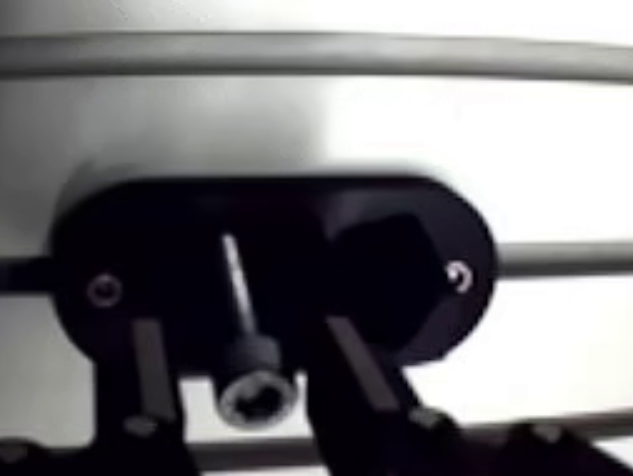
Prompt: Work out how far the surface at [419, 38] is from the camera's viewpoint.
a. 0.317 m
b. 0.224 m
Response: b. 0.224 m

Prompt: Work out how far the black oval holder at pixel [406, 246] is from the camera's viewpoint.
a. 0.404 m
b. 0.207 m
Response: b. 0.207 m

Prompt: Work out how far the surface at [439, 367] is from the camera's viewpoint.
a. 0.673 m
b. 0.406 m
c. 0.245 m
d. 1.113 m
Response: c. 0.245 m

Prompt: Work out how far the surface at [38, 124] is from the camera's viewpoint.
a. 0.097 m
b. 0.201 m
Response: b. 0.201 m

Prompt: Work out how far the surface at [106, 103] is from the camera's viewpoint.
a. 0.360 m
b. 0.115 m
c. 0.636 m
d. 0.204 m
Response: d. 0.204 m

